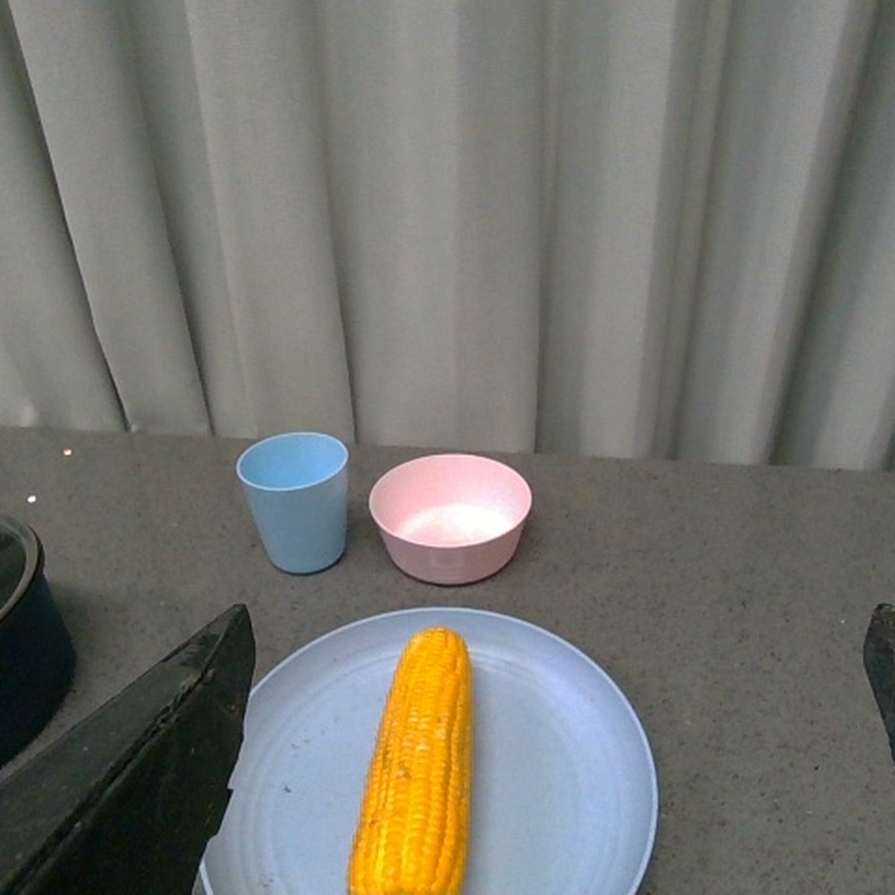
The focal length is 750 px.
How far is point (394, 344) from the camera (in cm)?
67.3
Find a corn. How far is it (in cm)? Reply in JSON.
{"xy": [414, 819], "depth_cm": 32.3}
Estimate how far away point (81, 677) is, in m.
0.47
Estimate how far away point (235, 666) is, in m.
0.09
